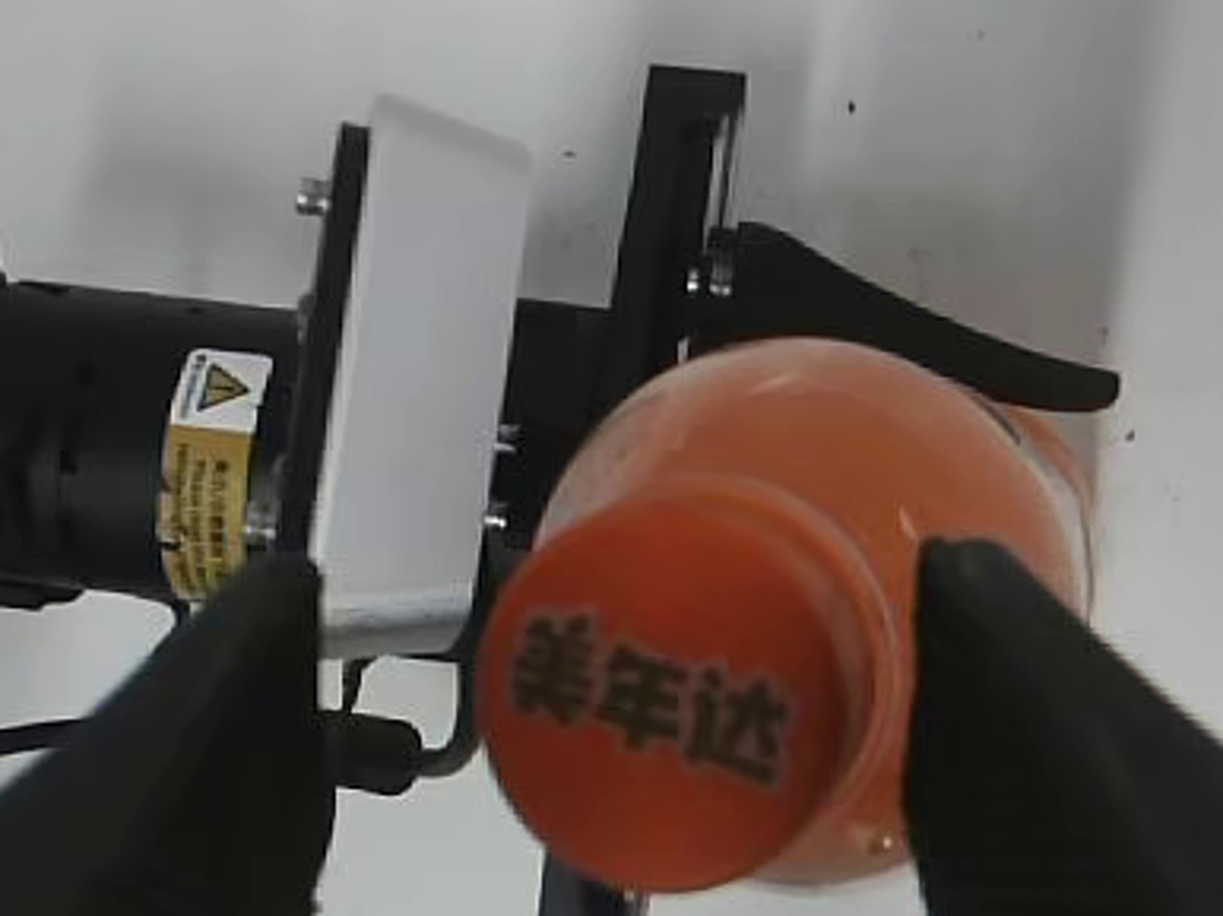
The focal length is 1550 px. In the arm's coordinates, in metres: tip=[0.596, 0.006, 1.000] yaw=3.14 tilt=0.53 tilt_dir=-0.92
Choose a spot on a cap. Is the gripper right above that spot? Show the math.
Cap: at (654, 705)
Going straight down, the gripper lands at: (622, 676)
Error right in the picture ≈ 0.005 m
Error up in the picture ≈ -0.001 m
Picture right, in the arm's axes = (cos(yaw), sin(yaw)) = (cos(3.14), sin(3.14)) = (-1.000, 0.002)
Picture up, in the arm's axes = (-sin(yaw), cos(yaw)) = (-0.002, -1.000)
Move = error right × picture right + error up × picture up = 0.005 × (-1.000, 0.002) + (-0.001) × (-0.002, -1.000) = (-0.005, 0.001) m
New position = tip + move = (0.596, 0.006) + (-0.005, 0.001) = (0.591, 0.007) m
Distance to move = √((-0.005)² + 0.001²) = 0.005 m
Lined up (within 0.02 m)? 0.005 < 0.02, so yes
